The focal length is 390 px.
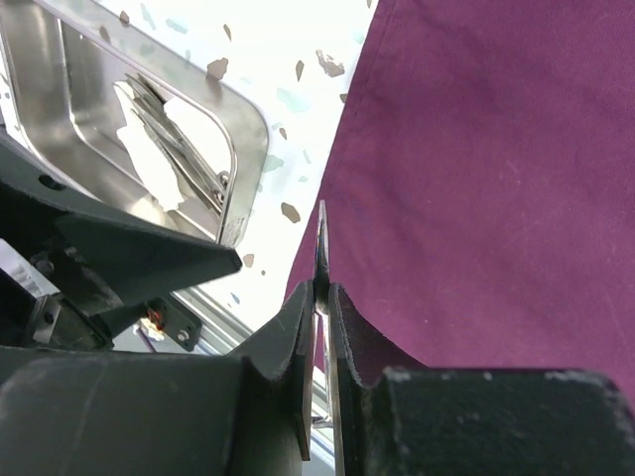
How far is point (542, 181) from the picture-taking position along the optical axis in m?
0.198

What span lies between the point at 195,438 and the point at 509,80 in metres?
0.203

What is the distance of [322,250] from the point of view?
0.143 metres

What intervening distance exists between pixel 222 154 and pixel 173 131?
5.9cm

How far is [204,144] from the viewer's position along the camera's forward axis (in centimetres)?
30.1

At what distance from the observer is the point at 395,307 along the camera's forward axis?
290 millimetres

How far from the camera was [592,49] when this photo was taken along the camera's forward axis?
16.2cm

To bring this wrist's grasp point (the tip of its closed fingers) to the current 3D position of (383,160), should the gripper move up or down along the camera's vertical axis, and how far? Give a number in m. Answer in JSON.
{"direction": "up", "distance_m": 0.068}

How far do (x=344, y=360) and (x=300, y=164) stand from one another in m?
0.212

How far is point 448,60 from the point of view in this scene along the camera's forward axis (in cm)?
19.1

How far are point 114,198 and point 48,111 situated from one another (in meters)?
0.097

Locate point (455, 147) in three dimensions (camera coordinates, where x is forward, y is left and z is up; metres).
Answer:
(0.211, -0.071, 0.053)

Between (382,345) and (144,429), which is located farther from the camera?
(382,345)

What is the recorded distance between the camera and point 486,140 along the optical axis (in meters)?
0.201

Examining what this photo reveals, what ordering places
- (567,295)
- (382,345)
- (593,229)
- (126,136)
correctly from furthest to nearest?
1. (126,136)
2. (567,295)
3. (593,229)
4. (382,345)

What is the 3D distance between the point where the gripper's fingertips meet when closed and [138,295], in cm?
8.6

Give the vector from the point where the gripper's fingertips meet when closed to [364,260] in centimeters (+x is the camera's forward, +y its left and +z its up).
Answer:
(13.2, -3.0, 0.6)

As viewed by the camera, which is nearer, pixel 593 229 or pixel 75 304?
pixel 75 304

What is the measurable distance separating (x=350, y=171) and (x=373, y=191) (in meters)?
0.020

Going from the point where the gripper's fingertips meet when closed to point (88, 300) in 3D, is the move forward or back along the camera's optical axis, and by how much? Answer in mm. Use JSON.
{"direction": "forward", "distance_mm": 20}

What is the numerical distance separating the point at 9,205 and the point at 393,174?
18.5cm

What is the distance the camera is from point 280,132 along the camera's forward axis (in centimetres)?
26.8

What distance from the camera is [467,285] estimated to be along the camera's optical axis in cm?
24.9

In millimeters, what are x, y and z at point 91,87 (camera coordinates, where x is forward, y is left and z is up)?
(349, 212, 142)

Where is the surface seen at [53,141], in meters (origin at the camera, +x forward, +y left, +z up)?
(0.378, 0.267, 0.101)

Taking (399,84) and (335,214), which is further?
(335,214)

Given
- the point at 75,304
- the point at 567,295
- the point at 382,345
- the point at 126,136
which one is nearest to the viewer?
the point at 382,345
